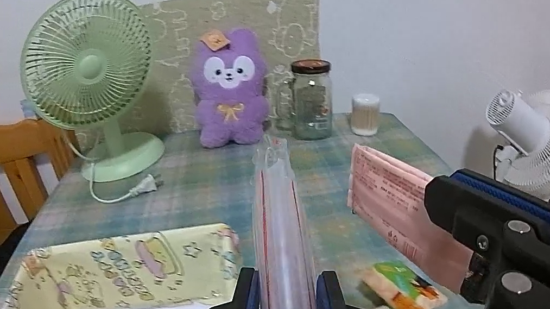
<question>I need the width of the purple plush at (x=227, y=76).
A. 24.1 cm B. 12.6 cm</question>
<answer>B.</answer>
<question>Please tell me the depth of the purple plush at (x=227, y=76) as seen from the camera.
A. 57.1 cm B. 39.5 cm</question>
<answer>A.</answer>
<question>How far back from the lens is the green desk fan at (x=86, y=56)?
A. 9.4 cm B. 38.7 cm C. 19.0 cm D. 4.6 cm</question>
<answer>B.</answer>
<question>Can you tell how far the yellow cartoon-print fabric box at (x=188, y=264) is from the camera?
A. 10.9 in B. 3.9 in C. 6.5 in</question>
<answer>A.</answer>
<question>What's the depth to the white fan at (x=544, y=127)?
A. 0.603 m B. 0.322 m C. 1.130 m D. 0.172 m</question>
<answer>A.</answer>
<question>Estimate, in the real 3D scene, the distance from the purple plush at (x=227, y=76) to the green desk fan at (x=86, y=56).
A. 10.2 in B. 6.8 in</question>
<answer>A.</answer>
